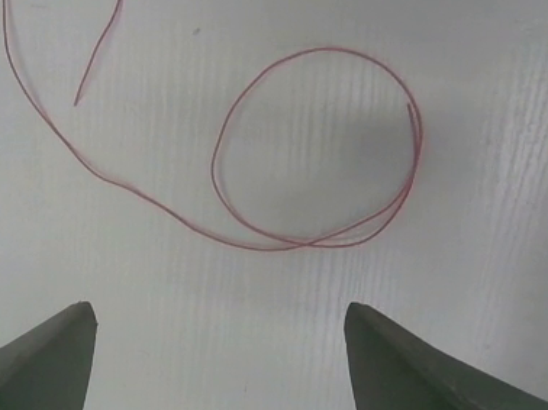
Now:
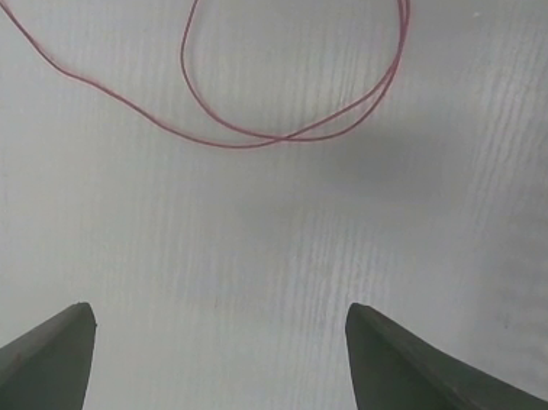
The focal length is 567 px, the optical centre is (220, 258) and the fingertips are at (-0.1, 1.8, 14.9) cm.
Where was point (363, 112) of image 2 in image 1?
[381, 223]
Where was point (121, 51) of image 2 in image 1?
[154, 161]
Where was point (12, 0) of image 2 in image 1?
[52, 112]
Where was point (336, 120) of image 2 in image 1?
[356, 230]
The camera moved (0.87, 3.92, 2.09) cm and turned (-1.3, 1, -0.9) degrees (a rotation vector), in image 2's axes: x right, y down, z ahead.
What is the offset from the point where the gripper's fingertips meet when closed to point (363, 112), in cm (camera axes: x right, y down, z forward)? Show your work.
Same point in image 1: (381, 223)
Lens distortion: small
With the camera's turn undone = (381, 223) rotated by (1.3, -1, 0.9) degrees = (371, 213)
Parallax in y = 213 - 112 = 101 px
Pixels from centre = 213 - 258 = -45 px
Depth = (focal length * move down - pixels from centre * move ahead) / parallax = (567 * 3.92 - (-45) * 2.09) / 101 = (2222.64 - (-94.05)) / 101 = 2316.69 / 101 = 22.9 cm
Right of the camera = (x - centre x) * depth / focal length = (363 - 220) * 22.9 / 567 = 5.8 cm
Down from the camera = (y - centre y) * depth / focal length = (112 - 258) * 22.9 / 567 = -5.9 cm
From the fingertips = (right, down, depth) - fingertips = (5.8, -5.9, 22.9) - (-0.1, 1.8, 14.9) = (5.9, -7.7, 8.0) cm
Between the fingers? no
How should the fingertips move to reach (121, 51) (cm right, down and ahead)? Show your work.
Same point in image 1: (154, 161)
Lens distortion: small
With the camera's turn undone = (154, 161) rotated by (1.3, -1, 0.9) degrees = (145, 146)
Parallax in y = 146 - 51 = 95 px
Pixels from centre = 146 - 258 = -112 px
Depth = (focal length * move down - pixels from centre * move ahead) / parallax = (567 * 3.92 - (-112) * 2.09) / 95 = (2222.64 - (-234.08)) / 95 = 2456.72 / 95 = 25.9 cm
Right of the camera = (x - centre x) * depth / focal length = (121 - 220) * 25.9 / 567 = -4.5 cm
Down from the camera = (y - centre y) * depth / focal length = (51 - 258) * 25.9 / 567 = -9.5 cm
From the fingertips = (right, down, depth) - fingertips = (-4.5, -9.5, 25.9) - (-0.1, 1.8, 14.9) = (-4.4, -11.3, 11.0) cm
Between the fingers? no
